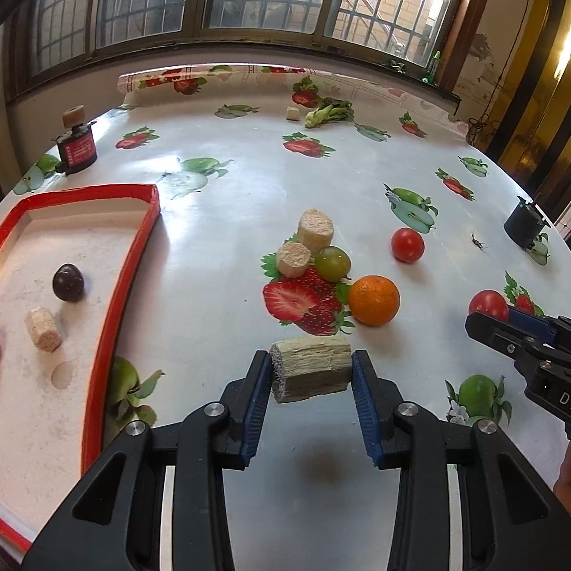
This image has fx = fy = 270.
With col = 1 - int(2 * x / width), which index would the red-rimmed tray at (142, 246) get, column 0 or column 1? column 1
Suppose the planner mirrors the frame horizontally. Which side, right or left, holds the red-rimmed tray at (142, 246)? right
